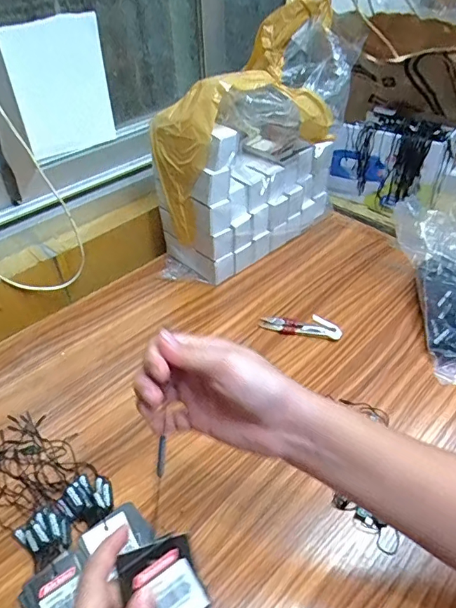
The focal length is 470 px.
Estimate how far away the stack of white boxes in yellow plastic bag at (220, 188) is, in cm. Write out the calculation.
Edges: (218, 76), (218, 284)
True size ≈ 31.2 cm
Size in pixels = 284 - 76 = 208 px
Depth = focal length × true size / size in pixels = 470 × 31.2 / 208 = 70.5 cm
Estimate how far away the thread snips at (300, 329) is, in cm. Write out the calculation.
Edges: (260, 319), (342, 331)
True size ≈ 11.1 cm
Size in pixels = √((342 - 260)² + (331 - 319)²) = 83 px
Depth = focal length × true size / size in pixels = 470 × 11.1 / 83 = 62.9 cm
